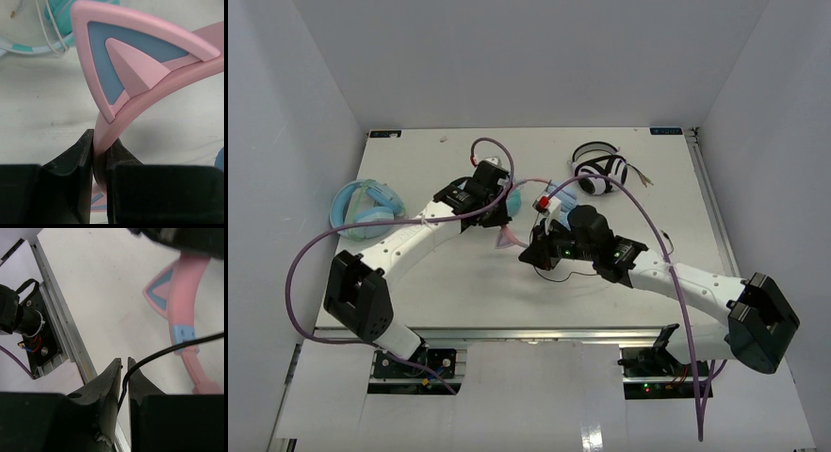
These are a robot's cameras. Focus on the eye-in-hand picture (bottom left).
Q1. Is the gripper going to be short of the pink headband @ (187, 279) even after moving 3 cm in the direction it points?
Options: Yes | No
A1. Yes

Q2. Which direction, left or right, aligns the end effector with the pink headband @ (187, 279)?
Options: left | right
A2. right

